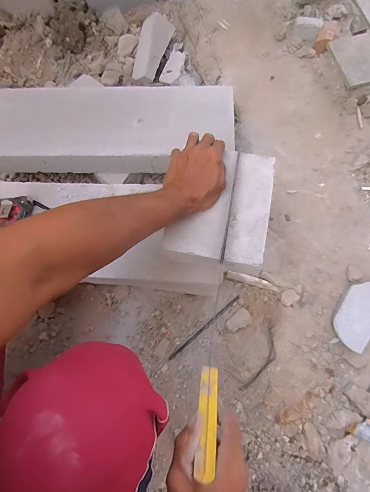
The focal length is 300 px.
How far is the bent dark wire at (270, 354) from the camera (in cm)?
62.5
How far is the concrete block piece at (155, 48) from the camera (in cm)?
92.1
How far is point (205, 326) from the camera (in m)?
0.655
